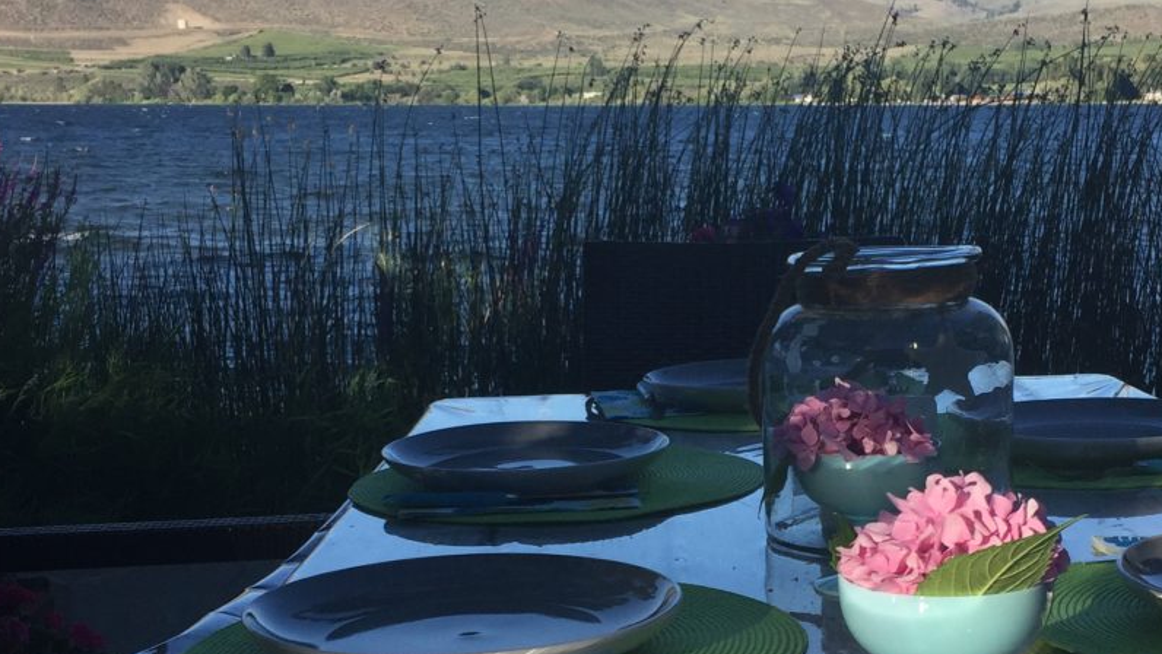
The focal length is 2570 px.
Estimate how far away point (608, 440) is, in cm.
237.8
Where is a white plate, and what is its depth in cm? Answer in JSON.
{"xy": [463, 618], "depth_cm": 175.4}
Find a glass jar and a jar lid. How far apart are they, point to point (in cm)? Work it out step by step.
Glass jar: at (895, 361), depth: about 180.1 cm
Jar lid: at (891, 276), depth: about 176.6 cm
Difference across the image: about 5.7 cm
Depth difference = 180.1 - 176.6 = 3.5 cm
Distance = sqrt(difference across the image^2 + depth difference^2) = sqrt(5.7^2 + 3.5^2) = 6.7 cm
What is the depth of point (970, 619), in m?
1.395
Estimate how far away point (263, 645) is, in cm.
160.6
